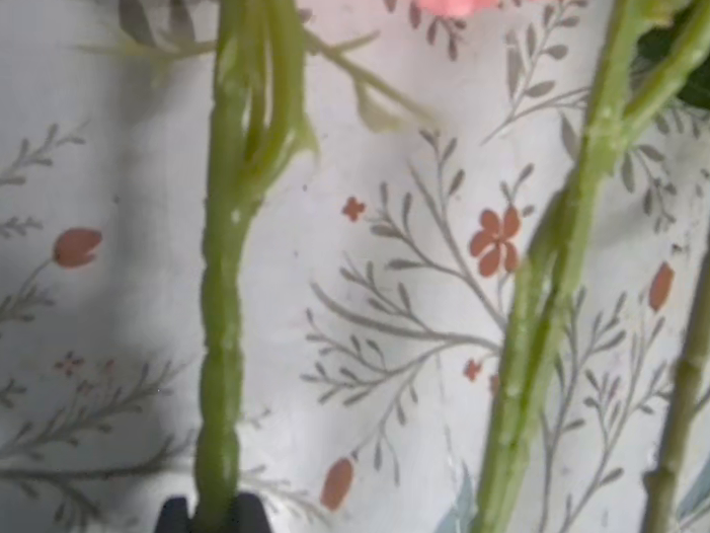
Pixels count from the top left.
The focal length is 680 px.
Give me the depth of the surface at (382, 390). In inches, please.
Roughly 5.1 inches

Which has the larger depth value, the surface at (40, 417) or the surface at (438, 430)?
The surface at (438, 430)

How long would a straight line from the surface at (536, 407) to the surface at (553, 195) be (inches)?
Roughly 1.6 inches

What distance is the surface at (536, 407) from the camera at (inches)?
Roughly 6.0 inches

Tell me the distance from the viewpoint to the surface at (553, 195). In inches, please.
Roughly 5.7 inches

